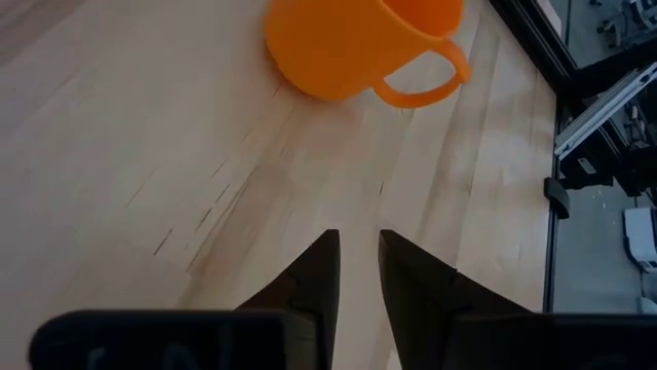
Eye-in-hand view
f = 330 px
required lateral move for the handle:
Right
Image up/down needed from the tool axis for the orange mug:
Up
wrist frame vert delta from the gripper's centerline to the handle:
1.3 inches up
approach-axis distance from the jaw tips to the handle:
5.6 inches
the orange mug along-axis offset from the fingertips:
3.5 inches
